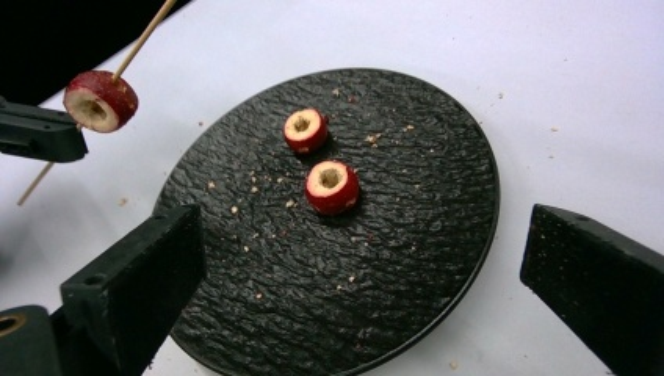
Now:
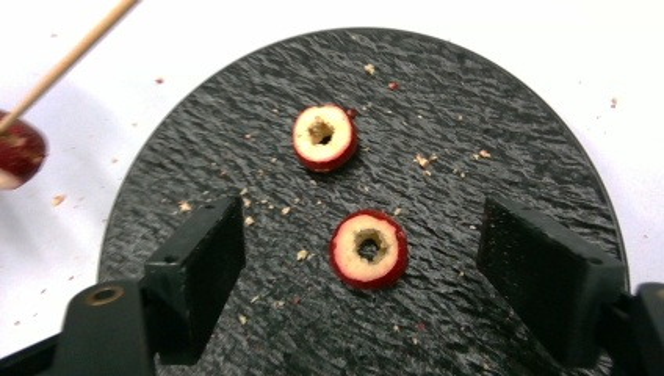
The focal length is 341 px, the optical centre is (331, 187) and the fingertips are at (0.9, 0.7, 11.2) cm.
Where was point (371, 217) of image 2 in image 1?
[330, 162]
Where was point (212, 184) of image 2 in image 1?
[230, 171]
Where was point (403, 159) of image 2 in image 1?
[359, 140]
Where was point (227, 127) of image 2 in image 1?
[241, 137]
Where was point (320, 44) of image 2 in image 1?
[304, 83]
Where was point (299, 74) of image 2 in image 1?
[291, 101]
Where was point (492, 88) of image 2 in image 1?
[412, 90]
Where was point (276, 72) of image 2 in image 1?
[276, 102]
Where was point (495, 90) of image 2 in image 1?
[414, 91]
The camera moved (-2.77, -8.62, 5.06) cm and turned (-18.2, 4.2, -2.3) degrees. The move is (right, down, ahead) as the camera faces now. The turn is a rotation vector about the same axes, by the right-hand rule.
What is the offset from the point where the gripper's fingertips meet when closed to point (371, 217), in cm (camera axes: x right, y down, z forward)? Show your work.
Same point in image 1: (330, 162)
Lens distortion: small
Without the rotation = (330, 162) rotated by (18.2, -4.2, 2.3) degrees = (307, 46)
Parallax in y = 46 − 217 = -171 px
Pixels from centre = 46 − 187 = -141 px
Depth = (focal length × move down − pixels from centre × move ahead) ÷ parallax = (341 × (-8.62) − (-141) × 5.06) ÷ (-171) = (-2939.42 − (-713.46)) ÷ (-171) = -2225.96 ÷ (-171) = 13.0 cm
Right of the camera = (x − centre x) × depth ÷ focal length = (371 − 331) × 13.0 ÷ 341 = 1.5 cm
Down from the camera = (y − centre y) × depth ÷ focal length = (217 − 187) × 13.0 ÷ 341 = 1.1 cm
Offset = (right, down, depth) − fingertips = (1.5, 1.1, 13.0) − (0.9, 0.7, 11.2) = (0.6, 0.4, 1.8) cm
Between the fingers? no
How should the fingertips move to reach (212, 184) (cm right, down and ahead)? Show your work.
Same point in image 1: (230, 171)
Lens distortion: small
Without the rotation = (230, 171) rotated by (18.2, -4.2, 2.3) degrees = (197, 50)
Parallax in y = 50 − 184 = -134 px
Pixels from centre = 50 − 187 = -137 px
Depth = (focal length × move down − pixels from centre × move ahead) ÷ parallax = (341 × (-8.62) − (-137) × 5.06) ÷ (-134) = (-2939.42 − (-693.22)) ÷ (-134) = -2246.2 ÷ (-134) = 16.8 cm
Right of the camera = (x − centre x) × depth ÷ focal length = (212 − 331) × 16.8 ÷ 341 = -5.9 cm
Down from the camera = (y − centre y) × depth ÷ focal length = (184 − 187) × 16.8 ÷ 341 = -0.1 cm
Offset = (right, down, depth) − fingertips = (-5.9, -0.1, 16.8) − (0.9, 0.7, 11.2) = (-6.8, -0.8, 5.6) cm
Between the fingers? no
